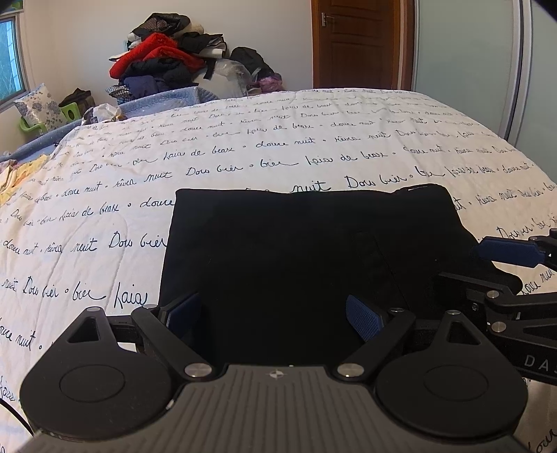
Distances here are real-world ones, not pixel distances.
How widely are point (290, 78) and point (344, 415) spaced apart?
102.69 inches

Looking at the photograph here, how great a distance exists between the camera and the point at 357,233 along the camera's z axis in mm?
204

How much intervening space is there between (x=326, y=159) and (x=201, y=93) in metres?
0.83

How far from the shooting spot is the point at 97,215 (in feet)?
0.95

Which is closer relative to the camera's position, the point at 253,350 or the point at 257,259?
the point at 253,350

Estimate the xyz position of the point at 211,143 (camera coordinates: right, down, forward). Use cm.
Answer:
(-10.8, -15.4, 41.2)

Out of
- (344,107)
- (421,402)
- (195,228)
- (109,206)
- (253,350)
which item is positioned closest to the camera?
(421,402)

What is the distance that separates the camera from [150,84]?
55.90 inches

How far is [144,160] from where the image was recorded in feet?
1.29

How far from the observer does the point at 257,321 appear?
0.528 feet

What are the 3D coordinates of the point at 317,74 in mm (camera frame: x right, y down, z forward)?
(400, -1500, 2085)

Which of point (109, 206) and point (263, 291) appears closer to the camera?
point (263, 291)

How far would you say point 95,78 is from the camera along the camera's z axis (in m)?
1.85

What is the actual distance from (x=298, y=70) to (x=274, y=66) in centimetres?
23.8

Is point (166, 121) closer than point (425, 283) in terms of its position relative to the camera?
No

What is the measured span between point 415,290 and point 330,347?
0.245ft

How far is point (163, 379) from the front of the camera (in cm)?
5.4

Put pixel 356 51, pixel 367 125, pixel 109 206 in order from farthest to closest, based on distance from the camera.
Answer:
pixel 356 51 > pixel 367 125 > pixel 109 206

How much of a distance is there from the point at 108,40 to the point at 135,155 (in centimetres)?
255.8

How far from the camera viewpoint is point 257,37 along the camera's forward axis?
1.86 meters

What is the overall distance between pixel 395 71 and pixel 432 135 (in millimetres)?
2374

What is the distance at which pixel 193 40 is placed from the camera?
151.7 cm

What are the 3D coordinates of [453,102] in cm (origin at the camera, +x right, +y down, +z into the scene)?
(86.5, -63.8, 91.8)
